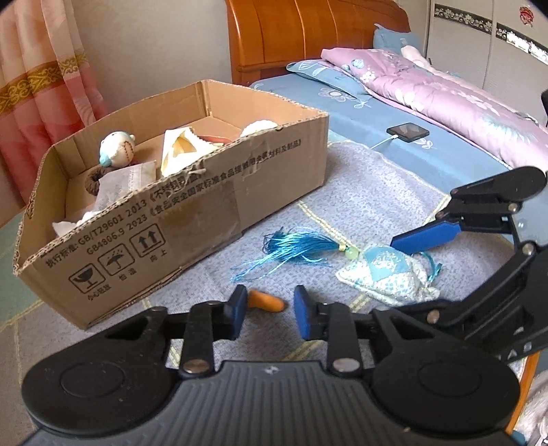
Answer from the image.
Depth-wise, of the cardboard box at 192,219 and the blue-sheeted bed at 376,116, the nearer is the cardboard box.
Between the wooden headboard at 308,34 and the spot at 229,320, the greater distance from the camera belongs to the wooden headboard at 308,34.
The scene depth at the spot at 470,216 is 13.5 centimetres.
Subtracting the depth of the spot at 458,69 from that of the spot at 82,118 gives -130.4 centimetres.
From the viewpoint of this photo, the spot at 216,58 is 97.3 centimetres away.
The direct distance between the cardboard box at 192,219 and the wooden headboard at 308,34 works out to 128.1 centimetres.
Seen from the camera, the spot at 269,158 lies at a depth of 17.5 centimetres.
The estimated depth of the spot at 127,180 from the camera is 20.7 centimetres.
